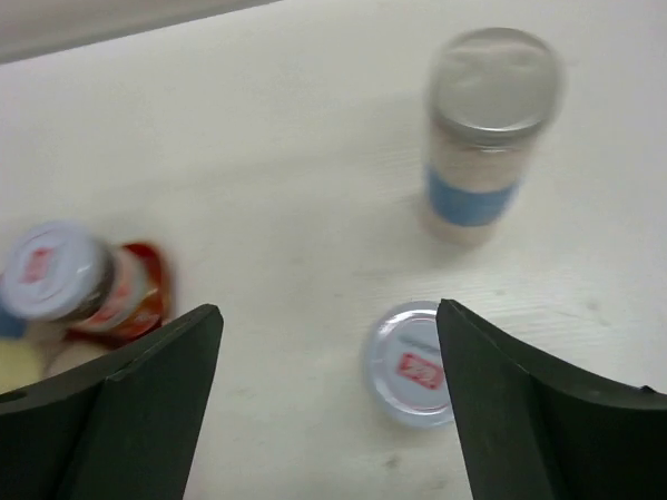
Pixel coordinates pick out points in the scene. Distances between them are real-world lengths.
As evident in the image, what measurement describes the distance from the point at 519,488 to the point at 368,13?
42.9cm

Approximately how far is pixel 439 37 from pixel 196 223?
26.9 centimetres

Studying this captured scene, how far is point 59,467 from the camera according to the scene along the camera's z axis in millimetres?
66

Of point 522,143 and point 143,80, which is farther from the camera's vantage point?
point 143,80

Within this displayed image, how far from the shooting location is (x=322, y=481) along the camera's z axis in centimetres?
28.8

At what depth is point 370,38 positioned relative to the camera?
40.4 centimetres

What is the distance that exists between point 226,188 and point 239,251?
0.060 m

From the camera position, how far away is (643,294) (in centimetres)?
28.7

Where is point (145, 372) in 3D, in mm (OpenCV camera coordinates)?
(-40, 26, 94)

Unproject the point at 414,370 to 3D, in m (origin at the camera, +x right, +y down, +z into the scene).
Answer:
(0.040, 0.059, 0.213)

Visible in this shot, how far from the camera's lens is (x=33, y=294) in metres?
0.263

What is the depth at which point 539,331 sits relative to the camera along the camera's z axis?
0.960 ft

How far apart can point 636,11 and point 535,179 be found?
182 mm

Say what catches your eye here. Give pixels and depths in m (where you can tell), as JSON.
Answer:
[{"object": "blue band", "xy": [470, 201]}, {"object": "white-capped bottle", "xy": [414, 362], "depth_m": 0.214}]

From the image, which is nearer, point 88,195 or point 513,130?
point 513,130

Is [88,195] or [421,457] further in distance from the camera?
[88,195]

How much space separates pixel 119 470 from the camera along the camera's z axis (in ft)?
0.272

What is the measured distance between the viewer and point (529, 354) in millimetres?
93
